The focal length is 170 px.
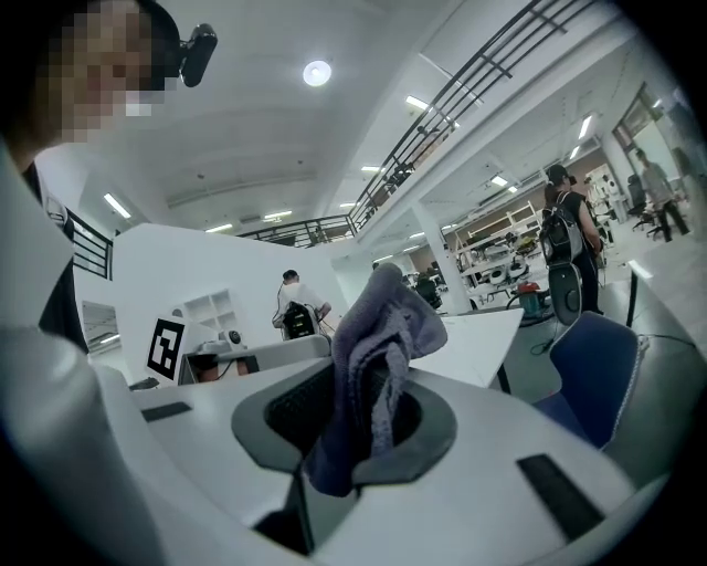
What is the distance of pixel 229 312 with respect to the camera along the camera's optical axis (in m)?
2.103

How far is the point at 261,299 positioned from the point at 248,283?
1.062ft

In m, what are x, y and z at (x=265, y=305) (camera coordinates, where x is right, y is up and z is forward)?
(-1.354, -0.415, 2.438)

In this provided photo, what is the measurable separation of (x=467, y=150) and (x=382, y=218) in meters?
2.439

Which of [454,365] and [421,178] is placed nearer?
[454,365]

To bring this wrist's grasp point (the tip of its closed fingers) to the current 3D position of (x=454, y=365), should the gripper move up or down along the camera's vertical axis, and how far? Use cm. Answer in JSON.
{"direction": "down", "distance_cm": 32.7}

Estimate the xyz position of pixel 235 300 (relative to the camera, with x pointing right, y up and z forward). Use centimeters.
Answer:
(-175.3, -31.5, 221.9)

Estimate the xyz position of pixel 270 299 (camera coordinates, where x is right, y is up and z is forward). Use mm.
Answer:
(-1305, -315, 2501)

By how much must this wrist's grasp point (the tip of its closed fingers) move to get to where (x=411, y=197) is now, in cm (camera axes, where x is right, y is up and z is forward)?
(123.2, 174.0, 302.2)

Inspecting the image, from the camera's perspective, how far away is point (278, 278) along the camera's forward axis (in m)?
2.663

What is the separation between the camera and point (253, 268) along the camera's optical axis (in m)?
2.482

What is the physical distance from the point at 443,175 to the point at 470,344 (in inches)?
113.54

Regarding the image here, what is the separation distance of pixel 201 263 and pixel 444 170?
422.9cm

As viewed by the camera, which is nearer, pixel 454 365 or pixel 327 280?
pixel 454 365

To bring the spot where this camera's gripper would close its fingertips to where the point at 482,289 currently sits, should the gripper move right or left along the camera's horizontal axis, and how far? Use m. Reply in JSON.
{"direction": "right", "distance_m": 2.476}

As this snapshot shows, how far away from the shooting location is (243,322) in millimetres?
2198

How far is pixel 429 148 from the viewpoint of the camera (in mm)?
2699

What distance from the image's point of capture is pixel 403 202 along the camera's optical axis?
3.351m

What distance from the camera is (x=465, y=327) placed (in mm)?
904

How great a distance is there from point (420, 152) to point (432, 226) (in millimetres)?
1673

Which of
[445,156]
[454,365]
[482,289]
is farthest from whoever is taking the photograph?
[482,289]

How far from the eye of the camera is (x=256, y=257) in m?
2.554

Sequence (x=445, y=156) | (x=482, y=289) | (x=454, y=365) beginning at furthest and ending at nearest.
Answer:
1. (x=482, y=289)
2. (x=445, y=156)
3. (x=454, y=365)

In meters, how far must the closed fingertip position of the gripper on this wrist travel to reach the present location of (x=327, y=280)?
3.043

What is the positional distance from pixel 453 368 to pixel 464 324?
47.3cm

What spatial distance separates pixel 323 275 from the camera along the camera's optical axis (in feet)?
10.160
